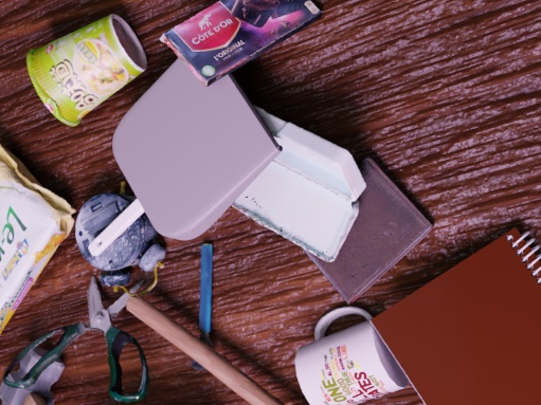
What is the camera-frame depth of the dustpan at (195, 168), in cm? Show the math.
Edge pixels: (241, 91), (91, 254)
Real span across the view ≈ 23.4 cm
Span in the image = √((241 − 91)² + (254 − 91)²) = 222 px
Focal length ≈ 970 px
Distance from the camera = focal length × real span / span in the image = 970 × 23.4 / 222 = 102.2 cm
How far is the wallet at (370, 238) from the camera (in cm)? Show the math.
Edge pixels: (318, 268), (402, 191)
Real span across the view ≈ 11.7 cm
Span in the image = √((402 − 318)² + (268 − 191)²) = 114 px
Distance from the camera = focal length × real span / span in the image = 970 × 11.7 / 114 = 99.6 cm
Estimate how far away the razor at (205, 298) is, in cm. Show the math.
Edge pixels: (207, 241), (204, 342)
Real span across the view ≈ 11.4 cm
Span in the image = √((207 − 204)² + (342 − 241)²) = 101 px
Distance from the camera = focal length × real span / span in the image = 970 × 11.4 / 101 = 109.5 cm
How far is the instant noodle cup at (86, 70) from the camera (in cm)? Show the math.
Edge pixels: (37, 95), (140, 43)
Real span across the view ≈ 13.0 cm
Span in the image = √((140 − 37)² + (95 − 43)²) = 115 px
Distance from the camera = focal length × real span / span in the image = 970 × 13.0 / 115 = 109.7 cm
